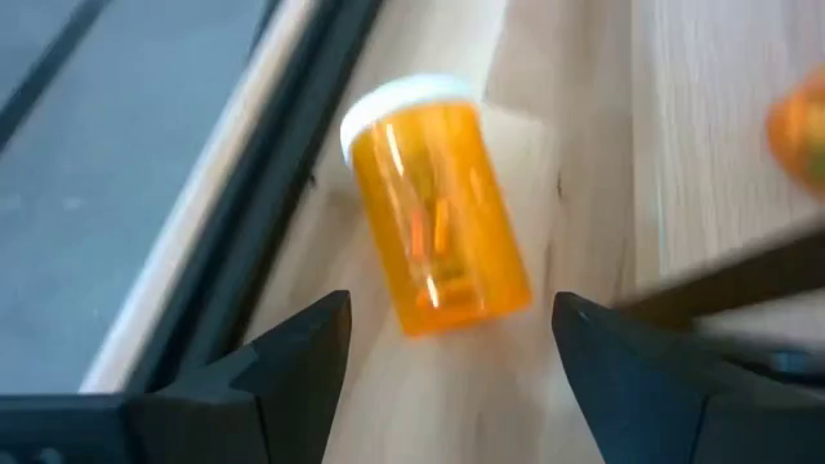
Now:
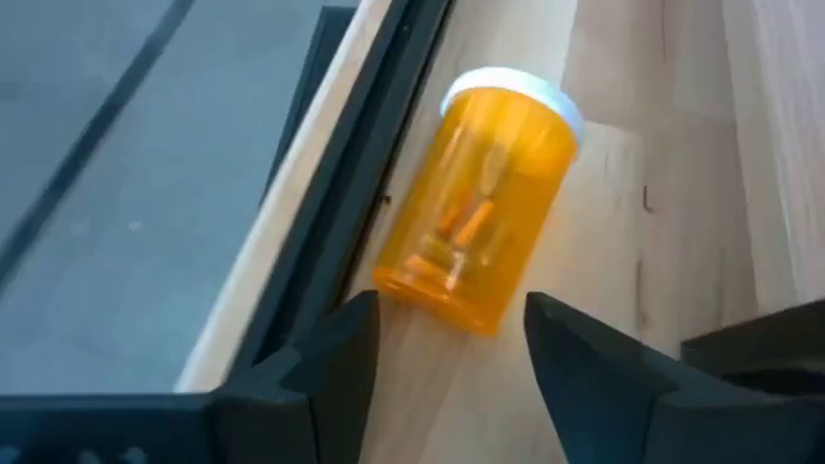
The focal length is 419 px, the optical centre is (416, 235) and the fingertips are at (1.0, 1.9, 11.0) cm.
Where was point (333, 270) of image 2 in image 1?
[250, 258]
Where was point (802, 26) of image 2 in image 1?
[689, 30]
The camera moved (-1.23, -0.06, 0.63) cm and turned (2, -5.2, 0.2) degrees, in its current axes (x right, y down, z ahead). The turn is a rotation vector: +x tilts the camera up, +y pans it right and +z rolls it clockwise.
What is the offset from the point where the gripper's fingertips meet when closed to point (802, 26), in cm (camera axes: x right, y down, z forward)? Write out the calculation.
Same point in image 1: (689, 30)
Lens distortion: small
Corrected for the turn = (689, 30) rotated by (-2, 5.2, -0.2) degrees = (741, 34)
Disparity in x = 741 - 802 = -61 px
Pixels from centre = 741 - 416 = 325 px
Depth = (focal length * move right - pixels from centre * move ahead) / disparity = (419 * (-1.23) - 325 * 0.63) / (-61) = (-515.37 - 204.75) / (-61) = -720.12 / (-61) = 11.8 cm
Right of the camera: about 11.0 cm
Down from the camera: about -6.0 cm
From the fingertips = (right, down, depth) - fingertips = (11.0, -6.0, 11.8) - (1.0, 1.9, 11.0) = (10.0, -7.9, 0.8) cm
If I closed now, would that point be between the fingertips? no
